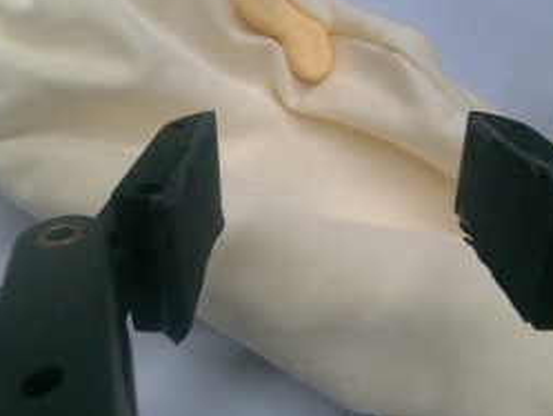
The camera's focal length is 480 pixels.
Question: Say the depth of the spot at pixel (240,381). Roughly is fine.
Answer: 15cm.

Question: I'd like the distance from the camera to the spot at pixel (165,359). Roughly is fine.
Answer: 15cm.

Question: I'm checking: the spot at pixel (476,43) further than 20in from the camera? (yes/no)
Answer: No.

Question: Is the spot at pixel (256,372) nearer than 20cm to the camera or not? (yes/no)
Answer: Yes.

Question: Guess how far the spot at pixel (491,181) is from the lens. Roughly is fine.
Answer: 10cm.

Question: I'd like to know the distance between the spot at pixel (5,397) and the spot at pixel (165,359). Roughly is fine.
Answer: 11cm.

